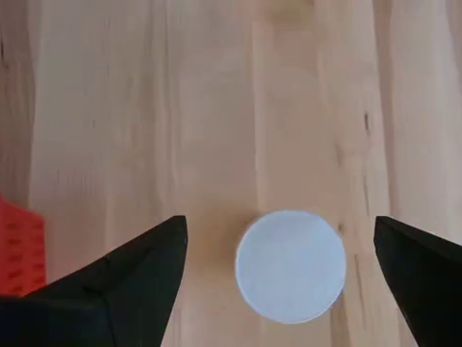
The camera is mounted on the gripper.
Quick check: is the white cap at pixel (292, 256) more than 4.5 centimeters off the gripper's aim line? Write 1 for yes and 0 for no. Answer: 0
Would the gripper fingertips overshoot the white cap at pixel (292, 256) given a forward move of 2 centimeters? Write 1 for yes and 0 for no. Answer: 1
